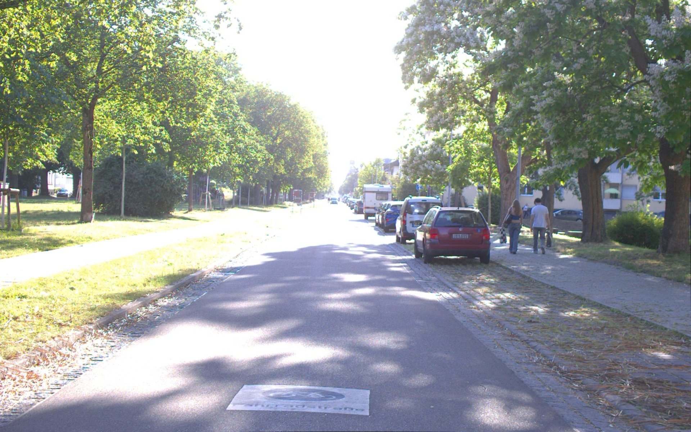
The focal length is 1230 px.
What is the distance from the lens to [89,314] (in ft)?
47.5

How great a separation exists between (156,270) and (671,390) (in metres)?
14.1

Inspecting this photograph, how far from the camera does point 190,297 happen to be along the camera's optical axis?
19101mm

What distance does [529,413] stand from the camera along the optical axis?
9.24 metres

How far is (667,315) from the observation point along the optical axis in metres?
17.5

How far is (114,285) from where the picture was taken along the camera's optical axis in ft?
63.0

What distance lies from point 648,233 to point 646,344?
29138 millimetres

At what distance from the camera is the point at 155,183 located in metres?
58.8

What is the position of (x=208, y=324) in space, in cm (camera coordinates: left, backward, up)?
(161, -1478, -135)

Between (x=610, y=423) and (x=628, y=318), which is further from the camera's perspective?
(x=628, y=318)

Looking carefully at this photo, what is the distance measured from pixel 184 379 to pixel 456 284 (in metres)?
15.4

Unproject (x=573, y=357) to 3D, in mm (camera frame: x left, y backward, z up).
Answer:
(-2396, -12807, -1506)

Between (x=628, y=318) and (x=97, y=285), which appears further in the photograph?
(x=97, y=285)

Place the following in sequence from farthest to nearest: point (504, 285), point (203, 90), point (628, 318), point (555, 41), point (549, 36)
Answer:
point (203, 90) → point (555, 41) → point (549, 36) → point (504, 285) → point (628, 318)

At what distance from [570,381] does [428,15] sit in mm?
48336

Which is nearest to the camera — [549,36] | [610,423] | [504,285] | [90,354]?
[610,423]

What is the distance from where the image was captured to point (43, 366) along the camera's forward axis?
34.9 feet

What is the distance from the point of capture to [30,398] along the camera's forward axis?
29.4ft

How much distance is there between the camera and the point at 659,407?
9.65 metres

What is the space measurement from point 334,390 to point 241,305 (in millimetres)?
8123

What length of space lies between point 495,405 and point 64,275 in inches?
464

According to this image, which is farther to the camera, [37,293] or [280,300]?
[280,300]

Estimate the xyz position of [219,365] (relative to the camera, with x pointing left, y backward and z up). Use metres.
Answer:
(1.11, -11.05, -1.37)
